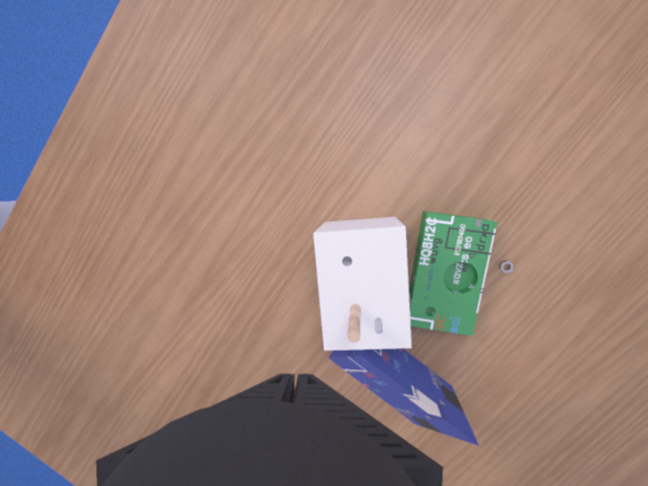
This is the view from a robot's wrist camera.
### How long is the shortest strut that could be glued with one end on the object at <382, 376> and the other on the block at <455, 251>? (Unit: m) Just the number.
0.025

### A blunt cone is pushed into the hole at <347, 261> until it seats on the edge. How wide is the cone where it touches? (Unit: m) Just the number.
0.007

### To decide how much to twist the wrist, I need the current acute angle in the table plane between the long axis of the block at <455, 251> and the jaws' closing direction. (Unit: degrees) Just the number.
84

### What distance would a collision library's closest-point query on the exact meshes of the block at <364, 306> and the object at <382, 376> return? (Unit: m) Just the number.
0.005

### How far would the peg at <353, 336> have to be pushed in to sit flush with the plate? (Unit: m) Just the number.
0.045

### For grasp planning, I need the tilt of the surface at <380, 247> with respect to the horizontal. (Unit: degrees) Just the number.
0

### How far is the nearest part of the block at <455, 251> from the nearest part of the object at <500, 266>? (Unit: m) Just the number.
0.017

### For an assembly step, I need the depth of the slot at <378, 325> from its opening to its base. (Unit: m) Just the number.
0.005

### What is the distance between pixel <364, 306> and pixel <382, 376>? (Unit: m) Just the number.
0.060

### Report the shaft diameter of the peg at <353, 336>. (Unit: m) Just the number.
0.008

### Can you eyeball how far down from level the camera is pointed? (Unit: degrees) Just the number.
79

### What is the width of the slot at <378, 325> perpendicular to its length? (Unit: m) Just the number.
0.005

